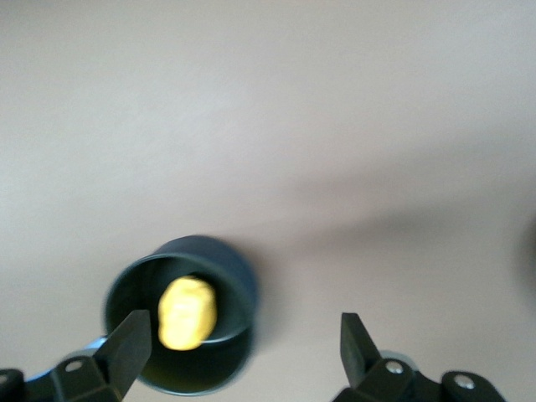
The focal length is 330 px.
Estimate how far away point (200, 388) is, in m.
0.360
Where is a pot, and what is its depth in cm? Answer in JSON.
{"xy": [201, 372], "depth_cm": 38.0}
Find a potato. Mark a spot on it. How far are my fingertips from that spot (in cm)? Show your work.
Where the fingertips would meet: at (248, 320), depth ~ 16.4 cm
Potato: at (187, 313), depth ~ 35.4 cm
Ahead = object depth - fingertip depth = 35.4 - 16.4 = 19.0 cm
Right of the fingertips ~ -8.0 cm
Down from the fingertips ~ 6.2 cm
Straight-line distance = sqrt(ahead**2 + right**2 + down**2) = sqrt(19.0**2 + (-8.0)**2 + 6.2**2) = 21.5 cm
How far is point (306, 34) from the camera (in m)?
0.361
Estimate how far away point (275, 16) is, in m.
0.360
